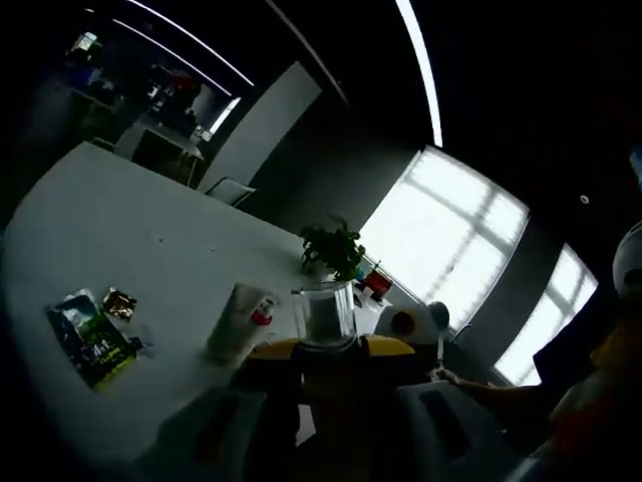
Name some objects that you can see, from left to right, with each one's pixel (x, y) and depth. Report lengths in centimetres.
1. white chair: [228, 191]; 127.7 cm
2. green potted plant: [338, 251]; 109.5 cm
3. white chair: [414, 323]; 19.1 cm

